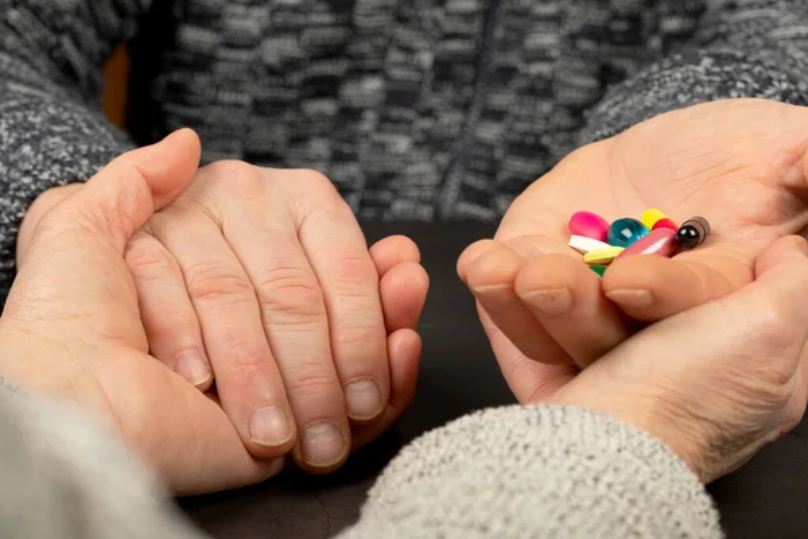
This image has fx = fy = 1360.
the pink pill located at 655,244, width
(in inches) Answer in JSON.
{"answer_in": 0.3}
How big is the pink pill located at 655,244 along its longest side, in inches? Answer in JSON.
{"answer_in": 0.8}
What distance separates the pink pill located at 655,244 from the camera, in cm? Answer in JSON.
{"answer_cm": 46.8}
